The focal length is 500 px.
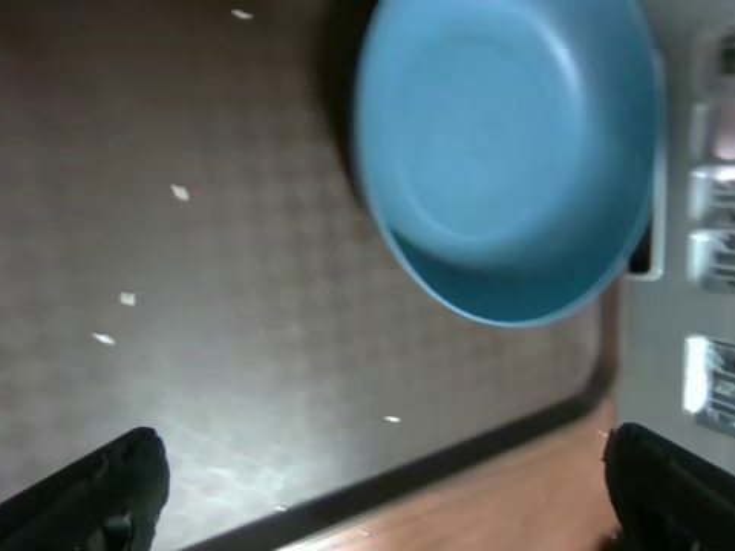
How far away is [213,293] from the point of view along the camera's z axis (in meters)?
0.241

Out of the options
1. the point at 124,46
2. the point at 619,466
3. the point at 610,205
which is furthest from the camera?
the point at 610,205

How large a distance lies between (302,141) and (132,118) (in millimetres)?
76

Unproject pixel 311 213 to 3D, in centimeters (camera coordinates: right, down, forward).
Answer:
(-2.9, -3.2, 25.7)

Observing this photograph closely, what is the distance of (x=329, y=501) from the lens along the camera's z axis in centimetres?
28.3

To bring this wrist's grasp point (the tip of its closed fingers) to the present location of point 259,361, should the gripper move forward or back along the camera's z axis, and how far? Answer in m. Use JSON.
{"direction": "forward", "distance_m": 0.160}

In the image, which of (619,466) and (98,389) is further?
(98,389)

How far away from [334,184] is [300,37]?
0.072 m

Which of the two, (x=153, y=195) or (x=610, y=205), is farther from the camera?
(x=610, y=205)

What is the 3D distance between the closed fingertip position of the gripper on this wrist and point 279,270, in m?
0.169

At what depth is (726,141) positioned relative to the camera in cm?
29.0

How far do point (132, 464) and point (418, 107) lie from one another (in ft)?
0.769

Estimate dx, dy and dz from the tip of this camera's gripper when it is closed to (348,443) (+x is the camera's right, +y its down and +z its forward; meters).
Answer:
(-0.013, 0.062, 0.190)

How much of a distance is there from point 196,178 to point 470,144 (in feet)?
0.510

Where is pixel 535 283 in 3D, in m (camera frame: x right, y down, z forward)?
(0.101, 0.005, 0.297)

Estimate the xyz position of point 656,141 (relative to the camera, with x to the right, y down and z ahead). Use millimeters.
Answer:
(172, -80, 289)

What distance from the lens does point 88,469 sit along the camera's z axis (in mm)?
77

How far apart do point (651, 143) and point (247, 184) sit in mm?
236

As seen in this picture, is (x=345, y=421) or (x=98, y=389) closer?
(x=98, y=389)

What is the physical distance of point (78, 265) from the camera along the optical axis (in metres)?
0.215

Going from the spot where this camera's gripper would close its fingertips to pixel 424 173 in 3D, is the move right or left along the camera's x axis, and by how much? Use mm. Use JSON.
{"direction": "right", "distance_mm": 31}

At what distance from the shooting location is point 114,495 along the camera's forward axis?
0.082 m

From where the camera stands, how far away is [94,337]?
0.727 ft

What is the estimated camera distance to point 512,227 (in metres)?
0.313

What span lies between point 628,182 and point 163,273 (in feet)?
0.888

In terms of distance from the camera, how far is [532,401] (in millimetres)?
344

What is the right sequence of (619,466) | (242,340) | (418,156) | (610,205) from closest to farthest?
(619,466), (242,340), (418,156), (610,205)
